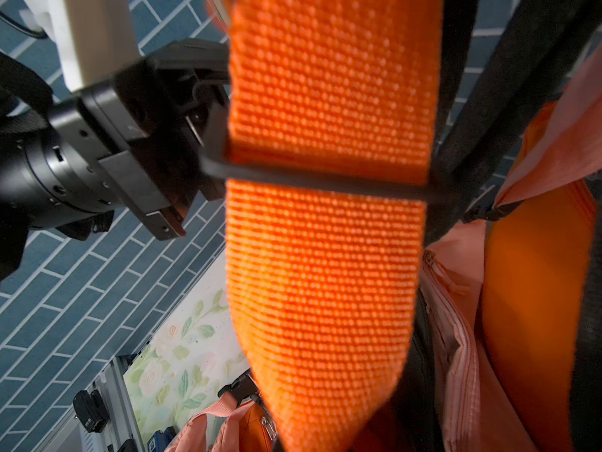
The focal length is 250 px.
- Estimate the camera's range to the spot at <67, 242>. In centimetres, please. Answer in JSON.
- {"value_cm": 49.1}
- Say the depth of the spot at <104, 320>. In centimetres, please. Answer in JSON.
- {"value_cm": 58.8}
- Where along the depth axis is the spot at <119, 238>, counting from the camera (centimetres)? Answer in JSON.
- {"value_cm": 55.0}
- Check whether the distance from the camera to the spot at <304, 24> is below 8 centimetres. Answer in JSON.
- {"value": true}
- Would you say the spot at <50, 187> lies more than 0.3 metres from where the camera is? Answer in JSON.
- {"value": false}
